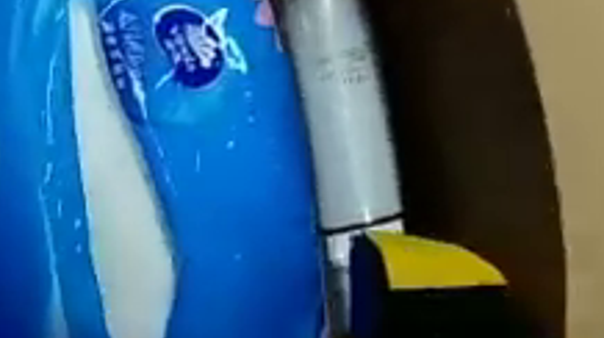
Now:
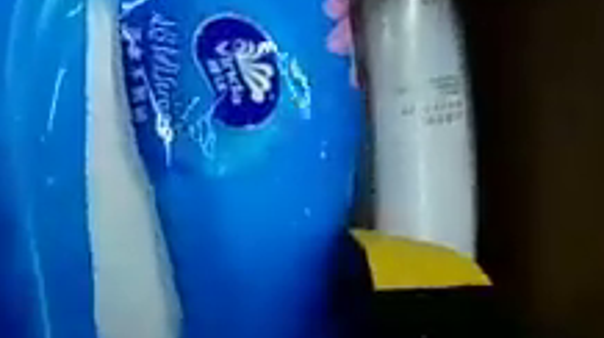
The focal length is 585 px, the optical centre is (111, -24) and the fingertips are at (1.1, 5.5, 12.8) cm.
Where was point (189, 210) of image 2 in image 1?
[167, 153]
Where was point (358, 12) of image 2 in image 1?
[279, 1]
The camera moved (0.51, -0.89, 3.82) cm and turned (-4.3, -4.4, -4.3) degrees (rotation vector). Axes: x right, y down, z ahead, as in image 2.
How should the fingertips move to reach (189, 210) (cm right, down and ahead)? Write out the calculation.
Same point in image 1: (167, 153)
Lens distortion: too large to triangulate
Depth ≈ 9.8 cm
Right of the camera ≈ 1.4 cm
Down from the camera ≈ 4.2 cm
From the fingertips = (right, down, depth) − fingertips = (1.4, 4.2, 9.8) − (1.1, 5.5, 12.8) = (0.3, -1.3, -3.0) cm
Is that point where the fingertips would close? maybe
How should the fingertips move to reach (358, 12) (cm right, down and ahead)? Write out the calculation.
Same point in image 1: (279, 1)
Lens distortion: large, but it mostly cancels out here
Without the rotation = (279, 1) rotated by (4.3, 4.4, 4.3) degrees = (328, -28)
Shift in y = -28 − 12 = -40 px
Pixels from centre = -28 − (-24) = -4 px
Depth = (focal length × move down − pixels from centre × move ahead) / shift = (585 × (-0.89) − (-4) × 3.82) / (-40) = (-520.65 − (-15.28)) / (-40) = -505.37 / (-40) = 12.6 cm
Right of the camera ≈ 5.7 cm
Down from the camera ≈ 0.8 cm
From the fingertips = (right, down, depth) − fingertips = (5.7, 0.8, 12.6) − (1.1, 5.5, 12.8) = (4.6, -4.7, -0.2) cm
Is that point where the fingertips would close? no
